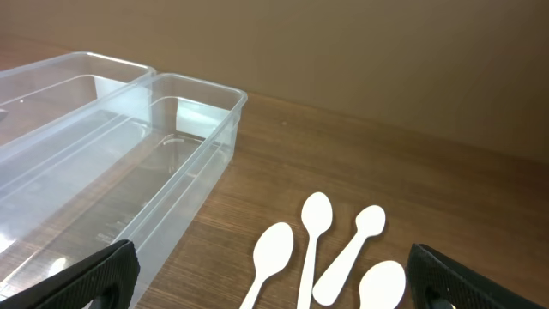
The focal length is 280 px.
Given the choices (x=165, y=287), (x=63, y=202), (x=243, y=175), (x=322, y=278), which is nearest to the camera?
(x=165, y=287)

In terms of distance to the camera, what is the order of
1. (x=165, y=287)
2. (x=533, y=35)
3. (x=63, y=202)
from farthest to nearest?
(x=533, y=35) → (x=63, y=202) → (x=165, y=287)

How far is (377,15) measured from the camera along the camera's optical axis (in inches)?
19.43

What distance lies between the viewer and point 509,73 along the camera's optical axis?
499 millimetres

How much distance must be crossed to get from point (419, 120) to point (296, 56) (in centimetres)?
29.0

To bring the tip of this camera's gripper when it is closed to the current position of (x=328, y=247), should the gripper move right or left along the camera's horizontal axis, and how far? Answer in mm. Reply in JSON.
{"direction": "right", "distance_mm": 63}

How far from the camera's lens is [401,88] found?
554 mm

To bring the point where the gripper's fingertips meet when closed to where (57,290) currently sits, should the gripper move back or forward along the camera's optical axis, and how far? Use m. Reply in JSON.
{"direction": "back", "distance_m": 0.033}

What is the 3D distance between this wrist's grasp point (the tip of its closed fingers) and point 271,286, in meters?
0.191

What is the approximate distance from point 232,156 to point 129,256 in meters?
0.321

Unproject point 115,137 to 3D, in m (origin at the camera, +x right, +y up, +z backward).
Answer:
(-0.205, 0.021, -0.362)

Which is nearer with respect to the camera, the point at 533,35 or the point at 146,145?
the point at 146,145

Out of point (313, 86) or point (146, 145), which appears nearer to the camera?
point (146, 145)

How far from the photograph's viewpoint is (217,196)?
1.141 feet

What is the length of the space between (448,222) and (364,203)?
116mm

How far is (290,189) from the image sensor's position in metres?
0.381

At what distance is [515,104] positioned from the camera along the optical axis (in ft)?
1.726

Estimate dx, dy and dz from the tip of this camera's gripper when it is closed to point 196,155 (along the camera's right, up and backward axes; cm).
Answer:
(-7.1, 3.3, -16.5)

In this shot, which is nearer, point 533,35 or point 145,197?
point 145,197

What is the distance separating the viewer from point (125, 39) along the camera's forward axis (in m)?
0.622

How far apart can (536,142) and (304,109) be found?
47.0 centimetres

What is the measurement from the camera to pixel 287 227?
318 millimetres

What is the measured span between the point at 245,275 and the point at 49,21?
747 millimetres

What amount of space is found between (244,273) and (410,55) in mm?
483

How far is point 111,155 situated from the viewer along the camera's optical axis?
0.363 metres

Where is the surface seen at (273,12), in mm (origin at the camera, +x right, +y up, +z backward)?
(2, 268, -527)

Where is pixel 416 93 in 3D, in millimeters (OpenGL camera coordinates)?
(289, 119, -554)
